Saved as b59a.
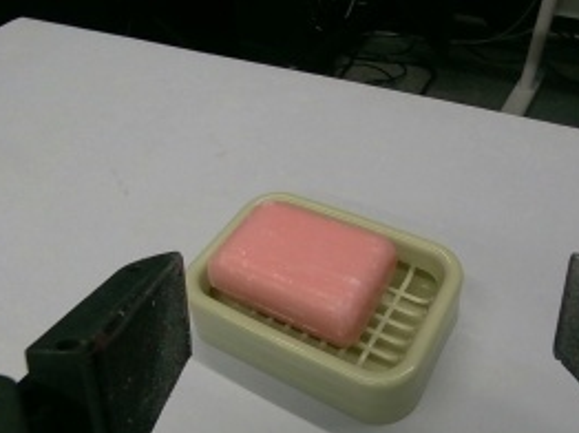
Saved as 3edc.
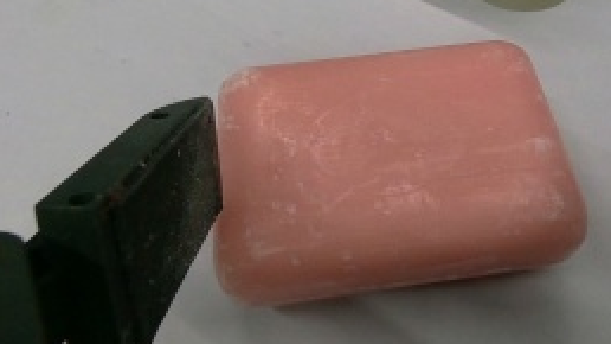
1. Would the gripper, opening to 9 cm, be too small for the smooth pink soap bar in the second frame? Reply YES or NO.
NO
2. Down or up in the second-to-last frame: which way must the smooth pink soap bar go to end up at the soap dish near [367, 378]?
down
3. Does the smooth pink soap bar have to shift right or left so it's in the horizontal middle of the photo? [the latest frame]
left
